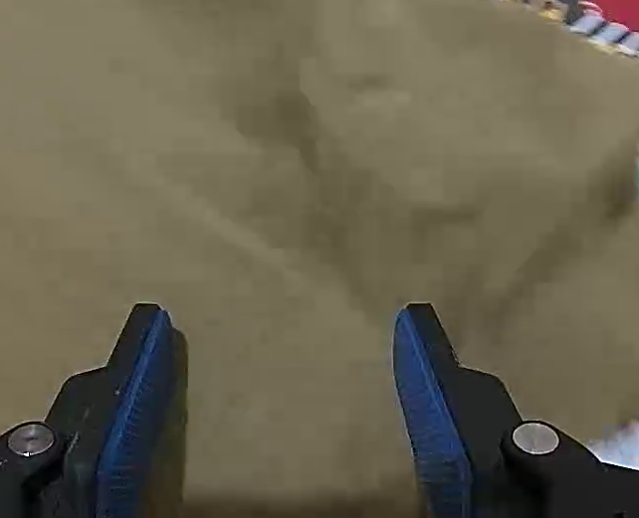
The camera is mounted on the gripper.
1. what depth is the point at (486, 516) at
A rough figure will do.
About 73 millimeters
2. What depth would a depth sensor at the camera report for the point at (262, 74)? A rough figure will do.
About 151 millimeters
3. Tell me the distance from the viewpoint to the point at (418, 246). A rough figure will do.
About 138 millimeters
